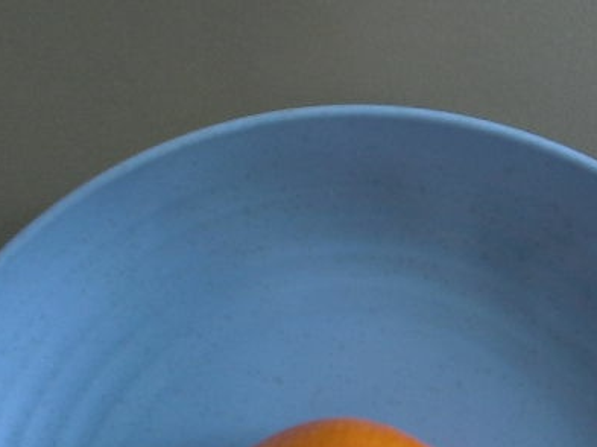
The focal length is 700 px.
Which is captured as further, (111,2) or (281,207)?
(111,2)

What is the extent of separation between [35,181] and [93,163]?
1.8cm

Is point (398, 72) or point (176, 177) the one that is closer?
point (176, 177)

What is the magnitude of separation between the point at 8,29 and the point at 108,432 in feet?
0.403

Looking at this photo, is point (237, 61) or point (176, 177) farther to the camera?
point (237, 61)

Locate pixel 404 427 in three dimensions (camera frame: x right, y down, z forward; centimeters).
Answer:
(2.7, 5.1, 17.7)

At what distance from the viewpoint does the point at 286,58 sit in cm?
20.0

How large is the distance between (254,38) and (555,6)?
8.4 cm

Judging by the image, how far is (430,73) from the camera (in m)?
0.194

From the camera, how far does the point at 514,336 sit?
176 mm

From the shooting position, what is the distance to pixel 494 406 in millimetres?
175

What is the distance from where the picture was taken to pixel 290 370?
0.182 metres

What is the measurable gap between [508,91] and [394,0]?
4.1 centimetres

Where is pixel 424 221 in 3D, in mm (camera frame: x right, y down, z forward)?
(32, -1, 175)

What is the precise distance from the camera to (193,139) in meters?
0.164

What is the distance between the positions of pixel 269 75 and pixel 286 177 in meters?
0.043

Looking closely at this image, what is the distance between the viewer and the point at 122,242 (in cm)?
17.2

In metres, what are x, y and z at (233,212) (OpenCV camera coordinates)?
(-0.016, -0.003, 0.175)

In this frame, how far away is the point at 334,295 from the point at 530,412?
5.7cm

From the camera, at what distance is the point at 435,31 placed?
0.195 meters

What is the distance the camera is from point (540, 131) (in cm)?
18.7
